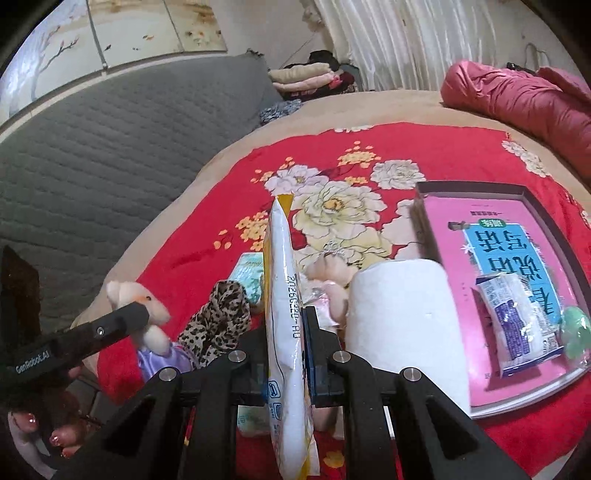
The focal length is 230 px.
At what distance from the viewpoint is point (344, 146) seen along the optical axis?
52.4 cm

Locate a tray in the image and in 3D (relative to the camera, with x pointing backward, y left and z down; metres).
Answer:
(476, 192), at (-0.257, -0.285, -0.093)

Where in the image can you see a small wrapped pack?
(517, 321)

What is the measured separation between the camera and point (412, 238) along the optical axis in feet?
0.840

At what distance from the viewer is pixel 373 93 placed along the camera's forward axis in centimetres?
121.6

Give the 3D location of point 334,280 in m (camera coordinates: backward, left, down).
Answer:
(-0.224, -0.043, 0.028)

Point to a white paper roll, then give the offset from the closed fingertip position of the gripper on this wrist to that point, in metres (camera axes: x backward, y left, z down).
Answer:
[402,314], offset (0.003, -0.067, 0.002)

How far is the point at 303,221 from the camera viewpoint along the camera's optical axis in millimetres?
351

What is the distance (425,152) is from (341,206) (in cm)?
26.8

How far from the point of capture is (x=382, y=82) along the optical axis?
190.3 centimetres

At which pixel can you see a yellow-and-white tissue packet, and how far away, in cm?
[284,295], 7.6 cm

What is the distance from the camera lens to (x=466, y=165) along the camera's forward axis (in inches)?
13.49

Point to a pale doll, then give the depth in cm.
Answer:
[328, 273], 22.5 cm

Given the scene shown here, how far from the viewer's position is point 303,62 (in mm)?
1895

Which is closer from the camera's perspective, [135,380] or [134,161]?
[135,380]

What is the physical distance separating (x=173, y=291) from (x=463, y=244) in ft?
1.328

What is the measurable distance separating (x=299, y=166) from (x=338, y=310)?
41.0cm

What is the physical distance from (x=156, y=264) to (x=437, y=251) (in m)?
0.443

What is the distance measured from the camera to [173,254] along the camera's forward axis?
386mm

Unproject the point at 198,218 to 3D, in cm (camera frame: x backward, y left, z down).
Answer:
(-45.7, 19.9, -7.5)

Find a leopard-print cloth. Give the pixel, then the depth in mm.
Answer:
[218, 321], 212 mm

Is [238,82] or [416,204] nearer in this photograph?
[416,204]
